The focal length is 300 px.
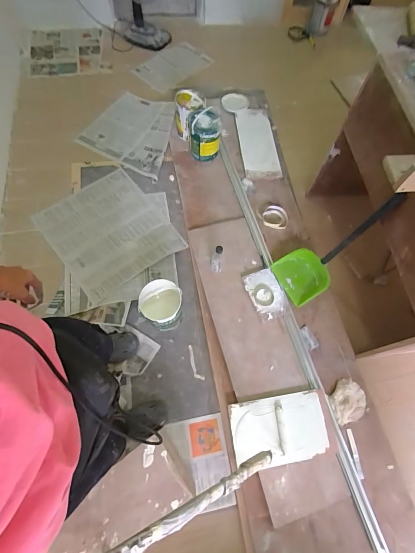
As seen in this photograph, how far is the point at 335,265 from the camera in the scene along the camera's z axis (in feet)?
5.201

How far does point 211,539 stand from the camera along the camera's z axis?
1080mm

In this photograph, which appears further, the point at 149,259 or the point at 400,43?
the point at 149,259

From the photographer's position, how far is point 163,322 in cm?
123.5

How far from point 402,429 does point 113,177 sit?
1929 mm

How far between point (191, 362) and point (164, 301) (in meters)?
0.295

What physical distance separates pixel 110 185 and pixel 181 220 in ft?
1.628

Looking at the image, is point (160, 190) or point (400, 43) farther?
point (160, 190)

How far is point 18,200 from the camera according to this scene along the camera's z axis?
1.689 meters

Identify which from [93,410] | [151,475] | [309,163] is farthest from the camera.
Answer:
[309,163]

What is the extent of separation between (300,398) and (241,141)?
1509 millimetres

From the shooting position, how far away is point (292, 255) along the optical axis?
144.7cm

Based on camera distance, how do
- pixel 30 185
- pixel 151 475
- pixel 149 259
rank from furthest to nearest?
pixel 30 185 > pixel 149 259 > pixel 151 475

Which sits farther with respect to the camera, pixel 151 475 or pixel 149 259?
pixel 149 259

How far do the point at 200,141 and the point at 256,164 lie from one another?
0.357 m

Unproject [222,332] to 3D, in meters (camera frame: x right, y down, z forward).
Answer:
(0.072, 0.255, 1.357)

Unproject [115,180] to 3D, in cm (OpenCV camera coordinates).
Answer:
(-53.8, -56.8, 175.4)

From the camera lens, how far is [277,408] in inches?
46.40

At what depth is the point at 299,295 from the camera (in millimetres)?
1394

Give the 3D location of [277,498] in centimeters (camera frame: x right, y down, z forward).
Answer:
(25.7, 80.8, 107.8)

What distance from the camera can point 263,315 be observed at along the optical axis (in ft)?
4.452

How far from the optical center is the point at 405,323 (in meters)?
1.338

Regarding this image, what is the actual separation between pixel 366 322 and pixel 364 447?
0.545 meters
